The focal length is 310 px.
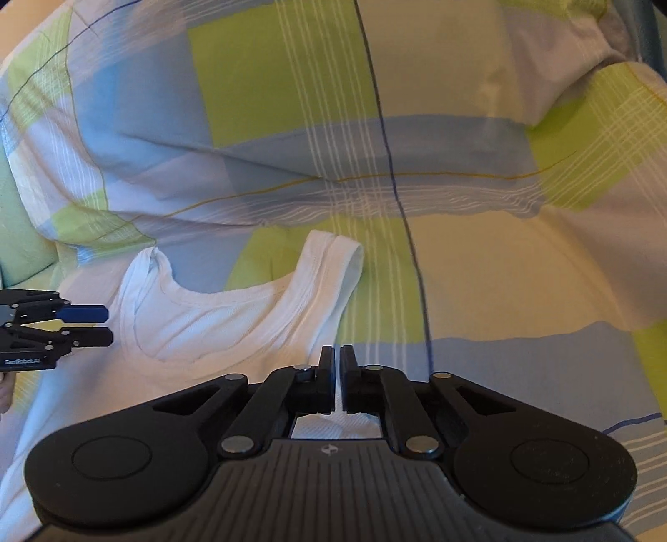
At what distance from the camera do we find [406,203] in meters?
0.31

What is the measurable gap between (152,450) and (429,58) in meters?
0.34

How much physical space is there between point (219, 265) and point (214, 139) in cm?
13.4

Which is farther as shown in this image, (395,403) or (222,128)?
(222,128)

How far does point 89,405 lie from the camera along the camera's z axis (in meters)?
0.20

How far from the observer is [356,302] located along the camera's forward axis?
0.744ft

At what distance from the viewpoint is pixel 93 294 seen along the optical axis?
326 millimetres

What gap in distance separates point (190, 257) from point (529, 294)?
32.8 cm

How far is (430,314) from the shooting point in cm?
20.3

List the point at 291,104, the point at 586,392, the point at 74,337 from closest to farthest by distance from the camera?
1. the point at 586,392
2. the point at 74,337
3. the point at 291,104

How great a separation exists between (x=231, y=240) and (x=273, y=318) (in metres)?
0.14

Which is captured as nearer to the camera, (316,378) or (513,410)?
(513,410)

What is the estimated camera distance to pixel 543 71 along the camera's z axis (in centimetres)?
20.7

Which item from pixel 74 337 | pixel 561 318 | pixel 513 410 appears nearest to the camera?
pixel 513 410

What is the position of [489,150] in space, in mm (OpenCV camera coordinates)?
(171, -143, 284)

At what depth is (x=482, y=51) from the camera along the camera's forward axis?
0.22 meters

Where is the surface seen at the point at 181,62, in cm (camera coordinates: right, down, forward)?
(-15.4, -22.7, 23.4)

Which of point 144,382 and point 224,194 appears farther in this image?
point 224,194

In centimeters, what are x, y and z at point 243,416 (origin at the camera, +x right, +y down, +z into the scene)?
(-2.1, 3.1, 6.7)

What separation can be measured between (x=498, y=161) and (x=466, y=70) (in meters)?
0.11

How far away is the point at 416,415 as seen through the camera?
68 millimetres

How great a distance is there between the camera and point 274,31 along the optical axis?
223mm

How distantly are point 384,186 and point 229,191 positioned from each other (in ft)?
0.56
